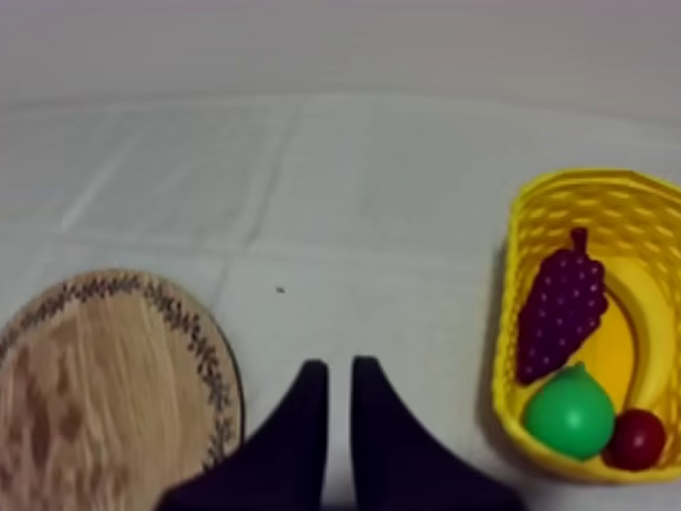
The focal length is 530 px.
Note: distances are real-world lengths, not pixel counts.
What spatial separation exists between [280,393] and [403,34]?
14.16 inches

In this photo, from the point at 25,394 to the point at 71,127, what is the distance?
0.356 metres

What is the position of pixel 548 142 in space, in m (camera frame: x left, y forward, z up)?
(-0.209, 0.497, 0.115)

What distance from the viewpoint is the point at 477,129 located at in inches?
20.35

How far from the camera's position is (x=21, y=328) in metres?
0.461

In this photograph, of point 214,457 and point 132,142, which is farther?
point 132,142

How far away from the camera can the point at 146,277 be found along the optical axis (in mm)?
464

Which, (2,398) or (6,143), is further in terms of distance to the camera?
(6,143)

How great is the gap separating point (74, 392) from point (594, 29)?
595 millimetres

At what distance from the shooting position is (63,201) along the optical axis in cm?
54.7

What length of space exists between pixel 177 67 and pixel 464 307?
428mm

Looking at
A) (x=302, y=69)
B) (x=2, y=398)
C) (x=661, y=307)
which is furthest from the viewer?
(x=302, y=69)

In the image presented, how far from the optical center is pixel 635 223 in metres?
0.378

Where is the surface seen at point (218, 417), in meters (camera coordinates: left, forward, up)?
(0.095, 0.388, -0.125)

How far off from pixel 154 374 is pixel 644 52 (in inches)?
21.80

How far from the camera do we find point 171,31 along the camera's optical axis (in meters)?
0.539

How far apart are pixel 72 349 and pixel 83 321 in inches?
1.16

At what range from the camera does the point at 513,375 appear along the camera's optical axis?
34.5cm

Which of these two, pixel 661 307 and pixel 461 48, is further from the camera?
pixel 461 48

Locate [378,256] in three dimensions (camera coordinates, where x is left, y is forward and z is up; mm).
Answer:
(-33, 456, -1)

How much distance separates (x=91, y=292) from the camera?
1.540 feet

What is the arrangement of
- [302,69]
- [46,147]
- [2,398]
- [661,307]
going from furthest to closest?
1. [46,147]
2. [302,69]
3. [2,398]
4. [661,307]

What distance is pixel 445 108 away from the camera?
53.8cm
